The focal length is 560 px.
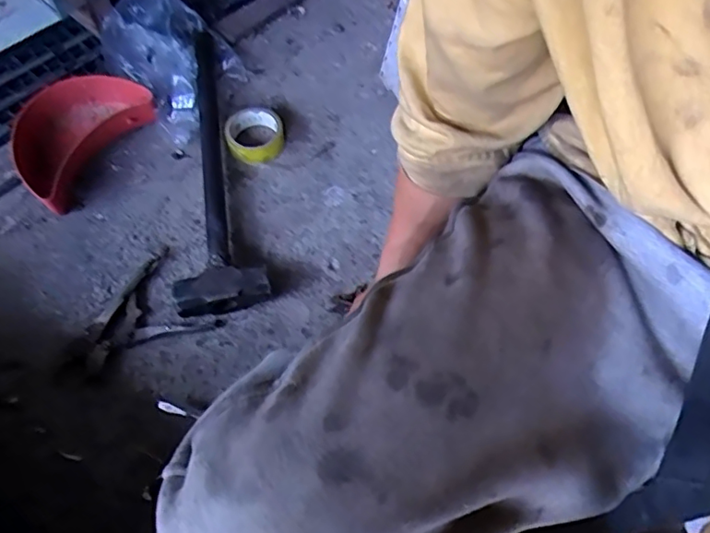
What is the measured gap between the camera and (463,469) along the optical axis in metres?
0.267

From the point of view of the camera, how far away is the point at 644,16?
250 mm

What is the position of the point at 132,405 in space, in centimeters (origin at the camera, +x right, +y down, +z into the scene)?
(-30.7, 19.1, 77.1)

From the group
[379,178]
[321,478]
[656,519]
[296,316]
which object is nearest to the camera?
[321,478]

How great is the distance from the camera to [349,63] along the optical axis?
1.047 m

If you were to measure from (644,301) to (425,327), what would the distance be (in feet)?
0.627

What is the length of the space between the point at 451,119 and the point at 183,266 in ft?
1.837

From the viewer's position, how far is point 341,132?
0.969 m

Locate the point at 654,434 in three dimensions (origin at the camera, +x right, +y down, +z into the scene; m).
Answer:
(0.218, 0.123, 0.408)

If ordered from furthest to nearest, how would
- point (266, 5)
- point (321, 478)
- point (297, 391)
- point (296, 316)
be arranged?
point (266, 5), point (296, 316), point (297, 391), point (321, 478)

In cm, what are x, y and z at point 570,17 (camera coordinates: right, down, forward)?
(10.2, -11.8, 26.5)

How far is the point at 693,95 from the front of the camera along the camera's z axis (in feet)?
0.870

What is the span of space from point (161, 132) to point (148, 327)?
319mm

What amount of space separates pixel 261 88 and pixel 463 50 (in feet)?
2.421

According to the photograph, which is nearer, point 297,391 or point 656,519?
point 297,391

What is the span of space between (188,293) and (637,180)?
62.6cm

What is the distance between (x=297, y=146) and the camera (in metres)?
0.956

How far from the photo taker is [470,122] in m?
0.420

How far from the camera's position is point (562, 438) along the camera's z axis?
0.331 meters

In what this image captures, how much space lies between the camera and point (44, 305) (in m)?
0.818

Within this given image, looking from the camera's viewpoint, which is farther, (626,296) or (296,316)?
(296,316)

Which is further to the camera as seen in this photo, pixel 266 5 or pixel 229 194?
pixel 266 5

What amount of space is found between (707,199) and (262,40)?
91.1cm
